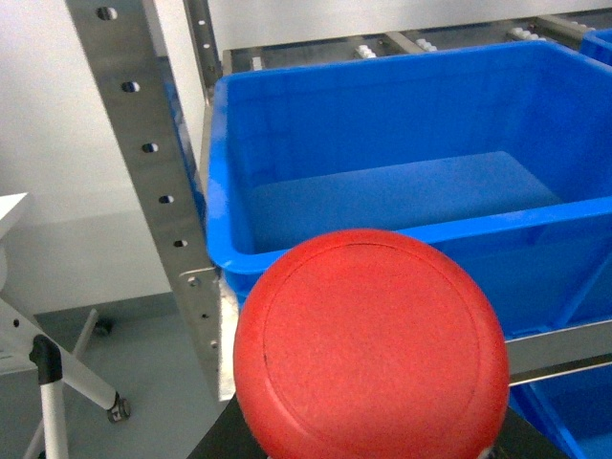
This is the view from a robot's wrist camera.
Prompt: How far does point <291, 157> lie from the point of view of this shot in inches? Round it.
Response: 21 in.

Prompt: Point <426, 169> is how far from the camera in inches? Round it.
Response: 22 in.

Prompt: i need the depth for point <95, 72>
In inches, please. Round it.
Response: 11 in.

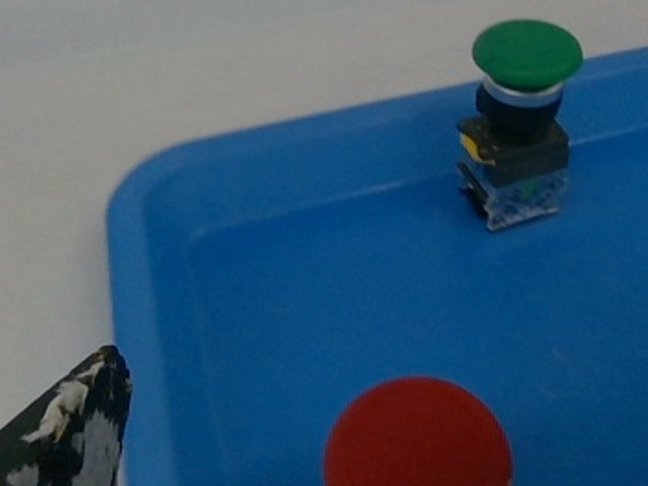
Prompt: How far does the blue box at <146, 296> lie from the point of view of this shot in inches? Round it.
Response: 10 in.

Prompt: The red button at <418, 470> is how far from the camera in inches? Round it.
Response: 6 in.

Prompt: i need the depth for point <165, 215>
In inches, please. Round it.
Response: 11 in.

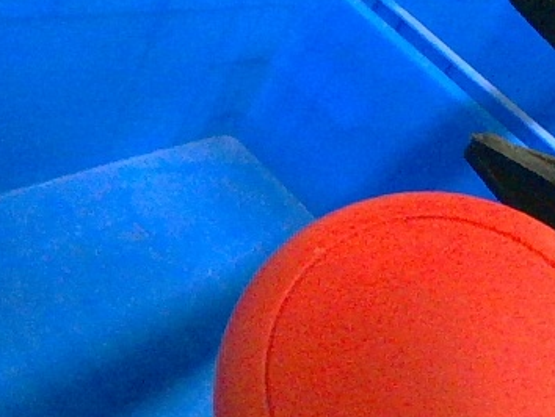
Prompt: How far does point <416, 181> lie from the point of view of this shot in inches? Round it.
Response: 17 in.

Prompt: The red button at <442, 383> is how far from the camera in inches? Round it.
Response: 2 in.

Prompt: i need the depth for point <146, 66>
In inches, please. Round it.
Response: 16 in.

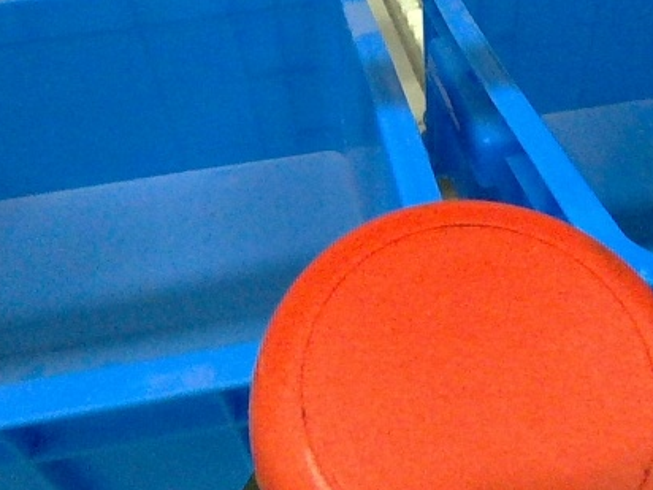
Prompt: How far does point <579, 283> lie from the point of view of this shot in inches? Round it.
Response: 3 in.

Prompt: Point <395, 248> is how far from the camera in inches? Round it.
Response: 3 in.

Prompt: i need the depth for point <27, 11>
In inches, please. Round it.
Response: 16 in.

